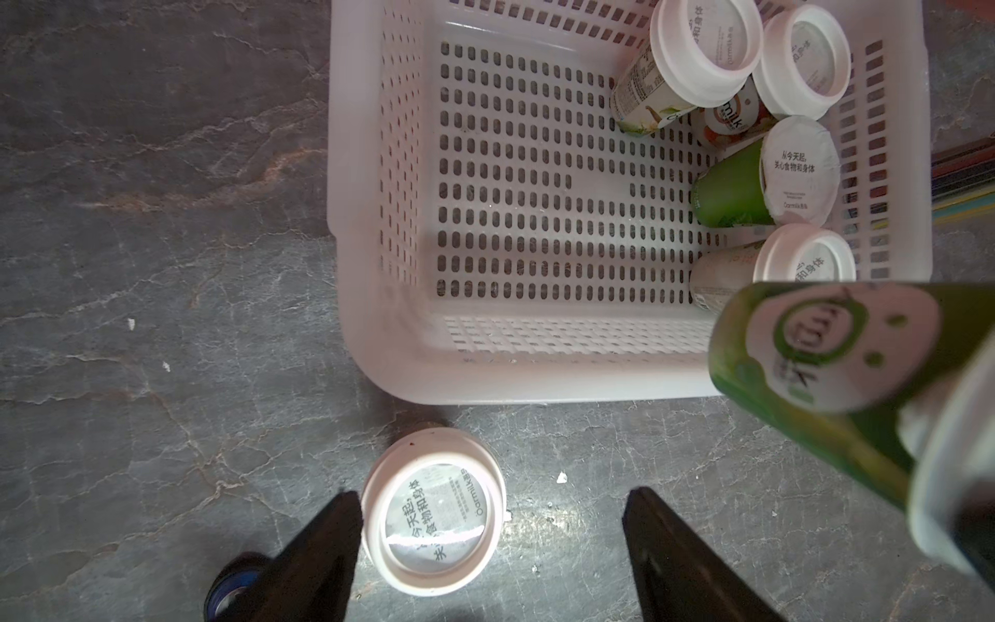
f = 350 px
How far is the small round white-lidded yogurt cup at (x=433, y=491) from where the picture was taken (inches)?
Roughly 7.0 inches
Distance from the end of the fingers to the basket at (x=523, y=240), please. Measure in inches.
Roughly 7.6 inches
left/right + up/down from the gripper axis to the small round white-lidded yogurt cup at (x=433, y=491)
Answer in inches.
1.2 inches left, then 2.7 inches down
